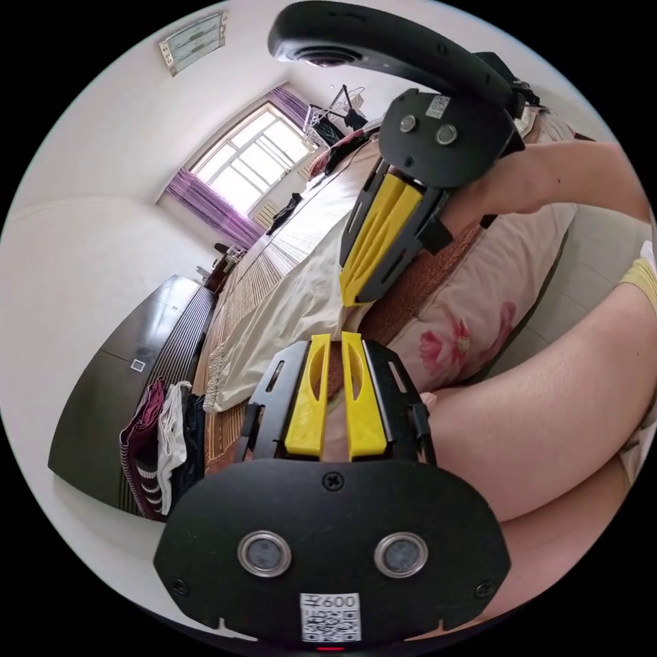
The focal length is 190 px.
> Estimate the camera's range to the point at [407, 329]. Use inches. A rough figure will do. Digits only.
17
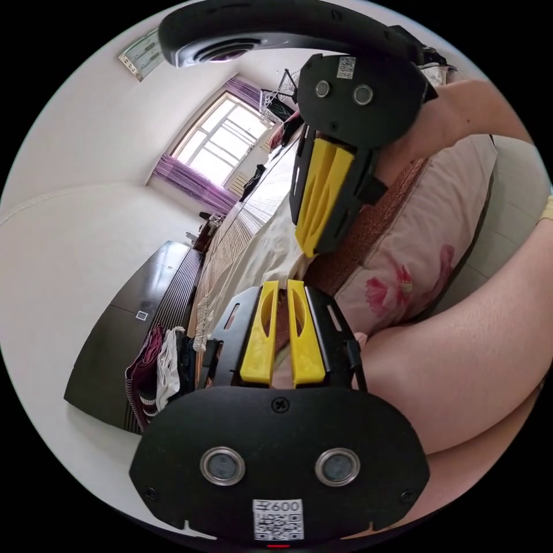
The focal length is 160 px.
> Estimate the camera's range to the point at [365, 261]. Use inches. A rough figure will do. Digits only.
15
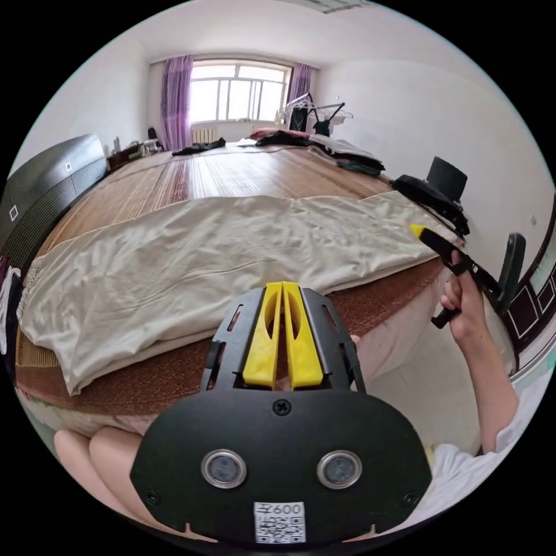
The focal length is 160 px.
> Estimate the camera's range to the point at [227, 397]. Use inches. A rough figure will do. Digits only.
2
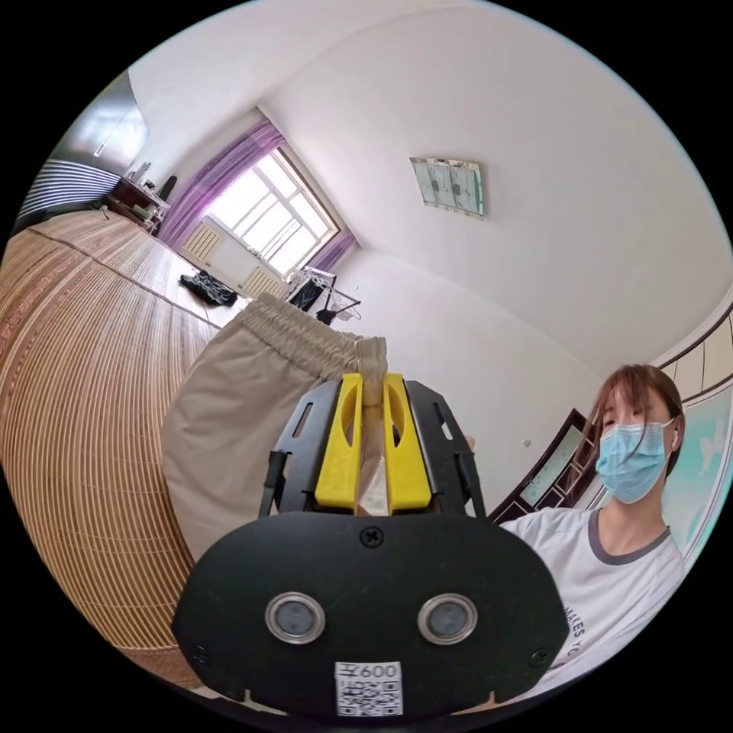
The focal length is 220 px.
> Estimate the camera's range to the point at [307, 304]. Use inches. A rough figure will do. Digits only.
223
